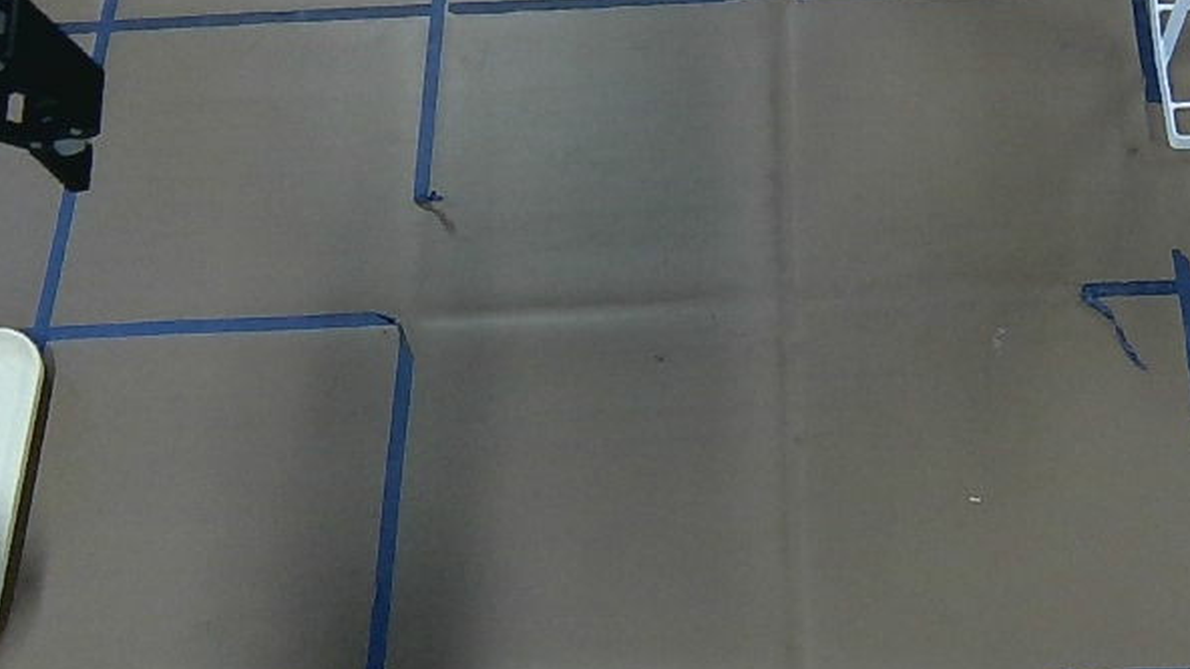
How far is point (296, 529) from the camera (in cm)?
84.2
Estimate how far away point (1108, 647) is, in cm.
78.5
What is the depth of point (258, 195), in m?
0.943
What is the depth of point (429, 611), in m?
0.818
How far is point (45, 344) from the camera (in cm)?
90.2
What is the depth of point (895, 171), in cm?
92.1
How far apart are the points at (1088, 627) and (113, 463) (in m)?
0.595
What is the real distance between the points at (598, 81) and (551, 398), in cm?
23.2
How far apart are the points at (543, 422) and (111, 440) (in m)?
0.270
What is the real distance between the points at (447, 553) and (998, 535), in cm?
32.4
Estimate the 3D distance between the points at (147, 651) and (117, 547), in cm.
7.0
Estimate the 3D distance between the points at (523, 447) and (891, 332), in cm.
23.7
